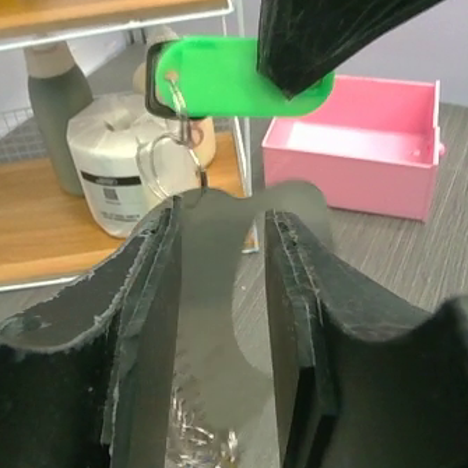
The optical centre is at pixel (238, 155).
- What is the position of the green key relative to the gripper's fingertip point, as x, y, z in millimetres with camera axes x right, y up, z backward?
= (-3, 39, 5)
